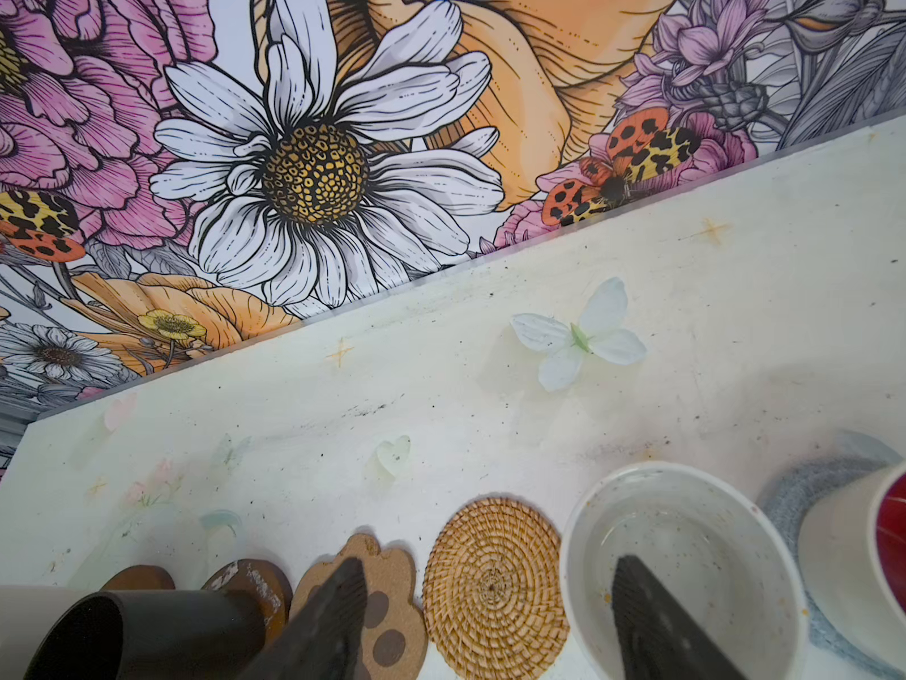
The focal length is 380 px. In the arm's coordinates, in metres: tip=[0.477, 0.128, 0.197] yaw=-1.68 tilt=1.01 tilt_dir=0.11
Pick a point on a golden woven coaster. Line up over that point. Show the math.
Golden woven coaster: pixel (494, 603)
Spot straight below the gripper: (577, 582)
Error right in the image ≈ -0.056 m
Error up in the image ≈ -0.011 m
Image right, in the arm's axes = (cos(yaw), sin(yaw)) = (cos(-1.68), sin(-1.68)) = (-0.109, -0.994)
Image up, in the arm's axes = (-sin(yaw), cos(yaw)) = (0.994, -0.109)
Move = error right · image right + error up · image up = -0.056 · (-0.109, -0.994) + (-0.011) · (0.994, -0.109) = (-0.005, 0.057) m
Target = tip + move = (0.477, 0.128) + (-0.005, 0.057) = (0.472, 0.185) m
Length of the move = √((-0.005)² + 0.057²) = 0.057 m
Lined up before moving (within 0.02 m)? 0.057 ≥ 0.02, so no
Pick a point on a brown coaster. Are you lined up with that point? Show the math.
Brown coaster: pixel (395, 636)
Spot straight below the gripper: (577, 582)
Error right in the image ≈ -0.128 m
Error up in the image ≈ -0.029 m
Image right, in the arm's axes = (cos(yaw), sin(yaw)) = (cos(-1.68), sin(-1.68)) = (-0.109, -0.994)
Image up, in the arm's axes = (-sin(yaw), cos(yaw)) = (0.994, -0.109)
Move = error right · image right + error up · image up = -0.128 · (-0.109, -0.994) + (-0.029) · (0.994, -0.109) = (-0.015, 0.130) m
Target = tip + move = (0.477, 0.128) + (-0.015, 0.130) = (0.462, 0.258) m
Length of the move = √((-0.015)² + 0.130²) = 0.131 m
Lined up (within 0.02 m)? 0.131 ≥ 0.02, so no
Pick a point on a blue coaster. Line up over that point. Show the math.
Blue coaster: pixel (807, 483)
Spot straight below the gripper: (577, 582)
Error right in the image ≈ 0.145 m
Error up in the image ≈ 0.048 m
Image right, in the arm's axes = (cos(yaw), sin(yaw)) = (cos(-1.68), sin(-1.68)) = (-0.109, -0.994)
Image up, in the arm's axes = (-sin(yaw), cos(yaw)) = (0.994, -0.109)
Move = error right · image right + error up · image up = 0.145 · (-0.109, -0.994) + 0.048 · (0.994, -0.109) = (0.032, -0.149) m
Target = tip + move = (0.477, 0.128) + (0.032, -0.149) = (0.509, -0.021) m
Length of the move = √(0.032² + (-0.149)²) = 0.152 m
Lined up before moving (within 0.02 m)? 0.152 ≥ 0.02, so no
